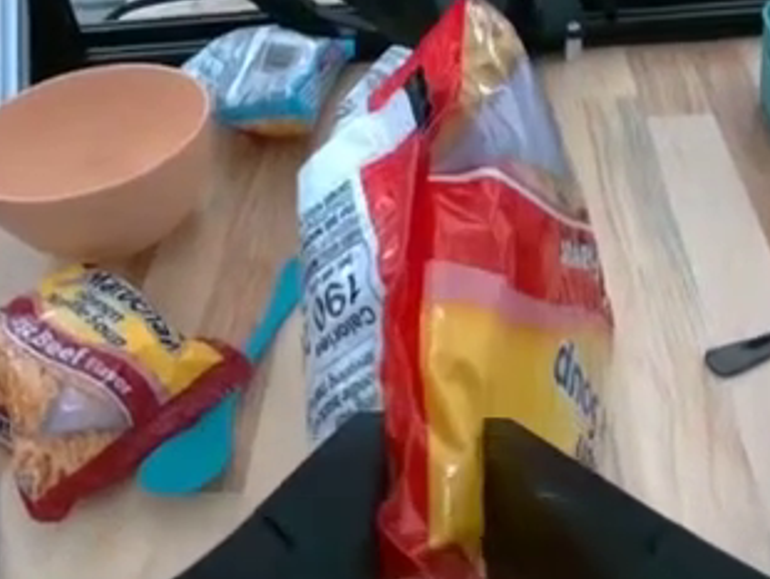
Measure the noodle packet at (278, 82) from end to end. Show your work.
Actual size: about 10.3 cm
Opposite edges: (185, 64), (329, 92)
Apparent size = sqrt((329 - 185)^2 + (92 - 64)^2) = 147 px
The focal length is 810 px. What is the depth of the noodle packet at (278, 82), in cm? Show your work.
Depth = focal length * actual size / apparent size = 810 * 10.3 / 147 = 56.8 cm
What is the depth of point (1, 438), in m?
0.385
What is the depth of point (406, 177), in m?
0.112
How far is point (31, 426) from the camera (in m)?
0.346
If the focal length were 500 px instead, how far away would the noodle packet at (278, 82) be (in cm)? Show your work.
Depth = focal length * actual size / apparent size = 500 * 10.3 / 147 = 35.0 cm
